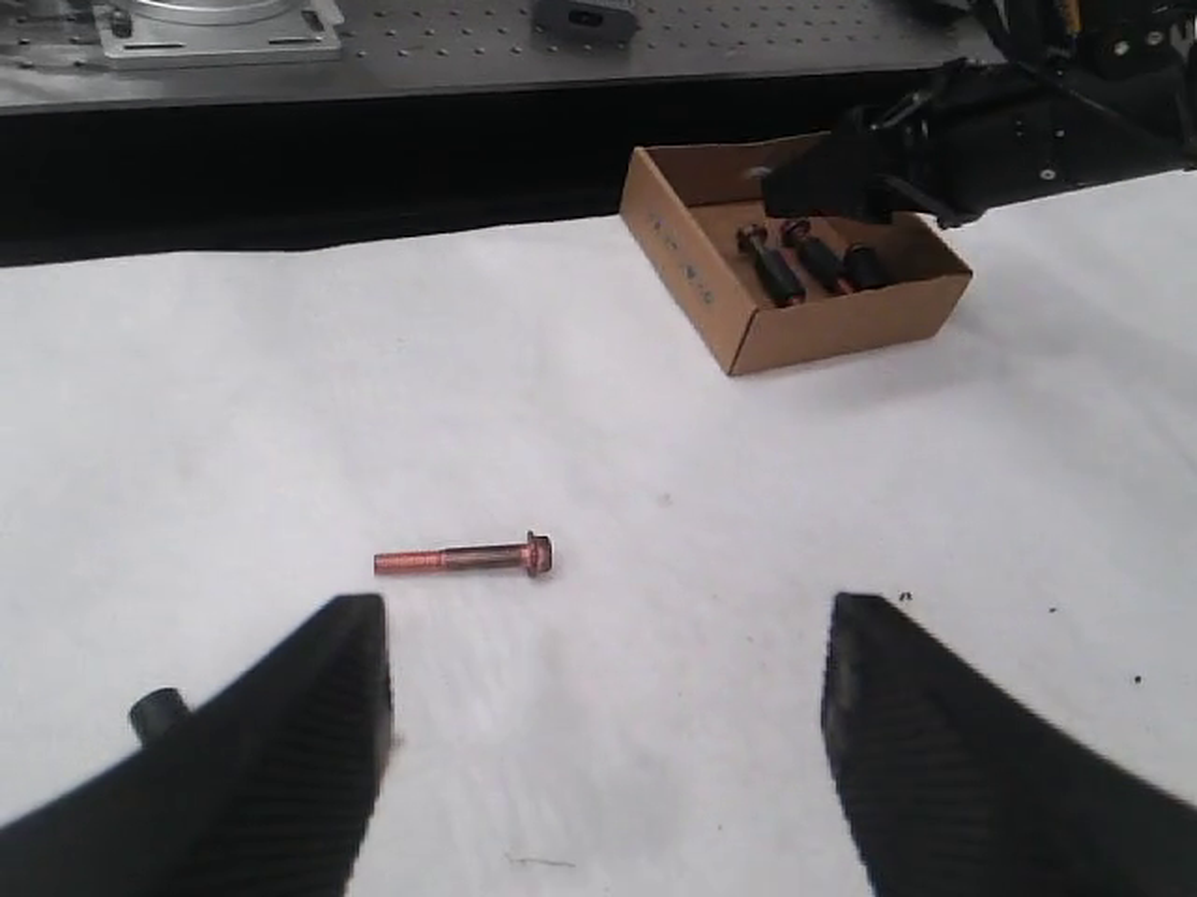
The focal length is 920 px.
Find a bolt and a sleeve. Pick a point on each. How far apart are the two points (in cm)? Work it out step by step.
Bolt: at (462, 557), depth ≈ 38.7 cm
Sleeve: at (156, 711), depth ≈ 31.8 cm
Offset in the image plane ≈ 10.2 cm
Depth offset = 38.7 - 31.8 = 6.9 cm
Total distance = sqrt(offset in the image plane^2 + depth offset^2) = sqrt(10.2^2 + 6.9^2) = 12.3 cm
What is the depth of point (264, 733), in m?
0.082
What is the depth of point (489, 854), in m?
0.321
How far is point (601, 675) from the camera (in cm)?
37.3
